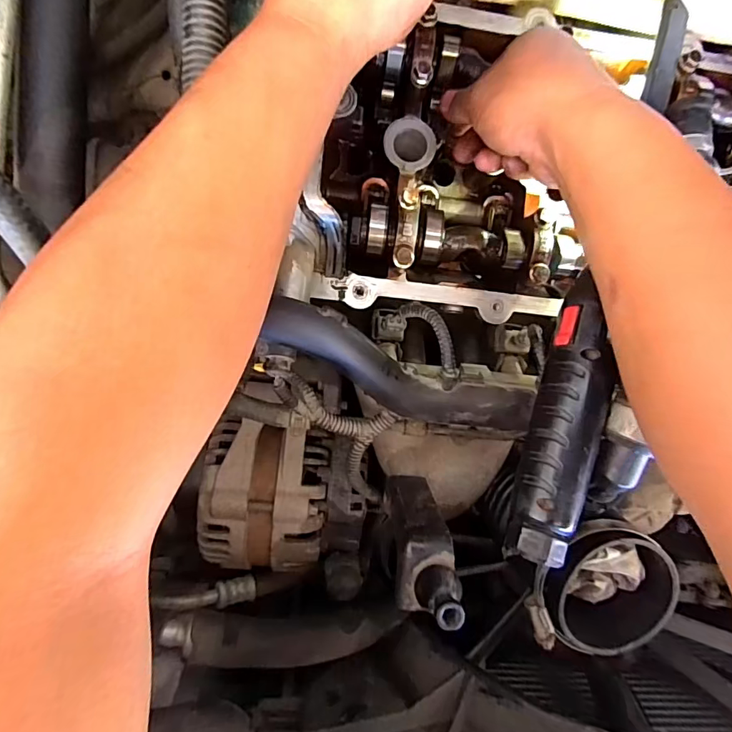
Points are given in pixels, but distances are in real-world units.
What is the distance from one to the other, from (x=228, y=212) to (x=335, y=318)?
9.2 cm

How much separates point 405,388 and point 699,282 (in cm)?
14.9

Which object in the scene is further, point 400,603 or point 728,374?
point 400,603

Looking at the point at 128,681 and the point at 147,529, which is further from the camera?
the point at 147,529

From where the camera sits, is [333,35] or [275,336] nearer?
[333,35]

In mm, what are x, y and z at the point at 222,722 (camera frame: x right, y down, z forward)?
(-79, 197, 255)

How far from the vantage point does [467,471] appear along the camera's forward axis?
33.9 cm

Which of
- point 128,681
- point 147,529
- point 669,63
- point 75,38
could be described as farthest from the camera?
point 669,63

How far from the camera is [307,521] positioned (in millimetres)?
346

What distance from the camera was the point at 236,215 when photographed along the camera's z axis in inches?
6.68

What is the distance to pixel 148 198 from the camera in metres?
0.16

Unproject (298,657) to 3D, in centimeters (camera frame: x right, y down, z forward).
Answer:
(-5.0, 21.5, 34.1)

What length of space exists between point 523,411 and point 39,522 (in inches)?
9.53

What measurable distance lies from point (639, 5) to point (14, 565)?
475mm

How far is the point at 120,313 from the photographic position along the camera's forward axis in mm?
149

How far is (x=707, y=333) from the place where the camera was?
0.563 ft

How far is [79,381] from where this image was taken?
0.470ft

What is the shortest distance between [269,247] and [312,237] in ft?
0.29

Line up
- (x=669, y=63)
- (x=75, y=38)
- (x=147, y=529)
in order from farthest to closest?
(x=669, y=63) → (x=75, y=38) → (x=147, y=529)

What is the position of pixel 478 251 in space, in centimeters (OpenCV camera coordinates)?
(7.6, -7.8, 31.6)

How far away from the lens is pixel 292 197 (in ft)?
0.62

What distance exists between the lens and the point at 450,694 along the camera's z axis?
0.37 metres

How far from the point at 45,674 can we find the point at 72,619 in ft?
0.05
